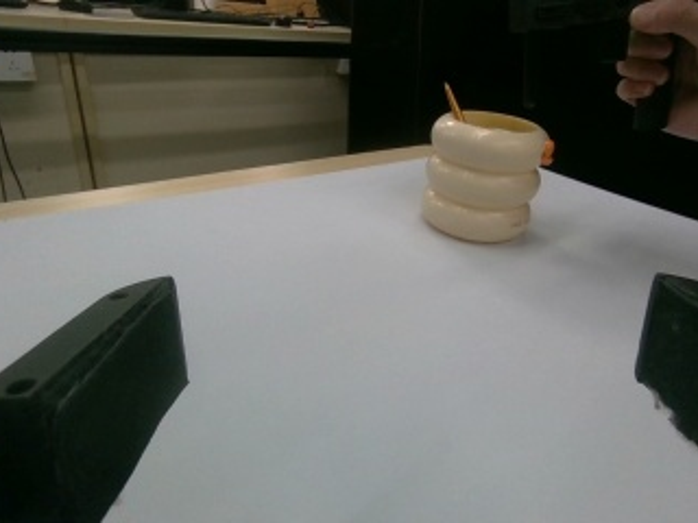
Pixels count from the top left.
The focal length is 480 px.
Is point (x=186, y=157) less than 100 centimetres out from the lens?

No

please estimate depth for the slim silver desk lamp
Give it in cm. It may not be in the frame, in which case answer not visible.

not visible

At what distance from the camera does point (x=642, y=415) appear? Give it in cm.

The depth is 24.9 centimetres.

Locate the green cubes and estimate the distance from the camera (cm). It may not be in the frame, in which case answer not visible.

not visible

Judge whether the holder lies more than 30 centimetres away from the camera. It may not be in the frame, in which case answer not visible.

Yes

